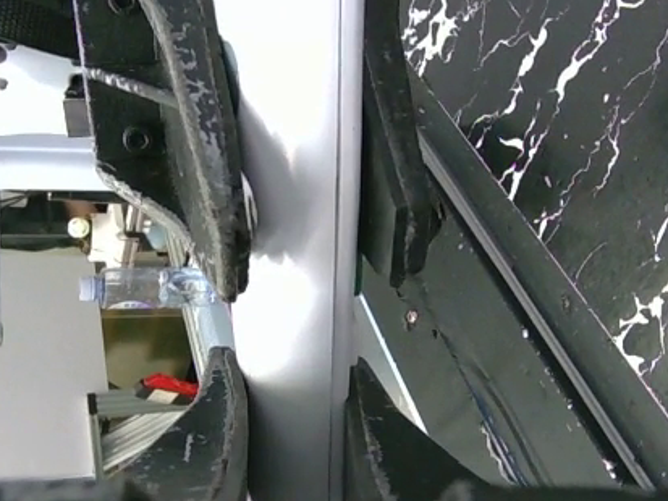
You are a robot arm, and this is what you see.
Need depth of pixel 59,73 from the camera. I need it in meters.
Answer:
0.282 meters
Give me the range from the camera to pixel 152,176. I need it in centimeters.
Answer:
13.7 centimeters
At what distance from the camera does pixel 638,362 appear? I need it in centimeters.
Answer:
31.1 centimeters
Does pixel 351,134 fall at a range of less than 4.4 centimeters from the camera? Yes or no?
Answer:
no
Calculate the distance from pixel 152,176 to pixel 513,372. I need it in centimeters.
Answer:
29.9 centimeters
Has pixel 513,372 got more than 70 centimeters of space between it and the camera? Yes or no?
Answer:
no
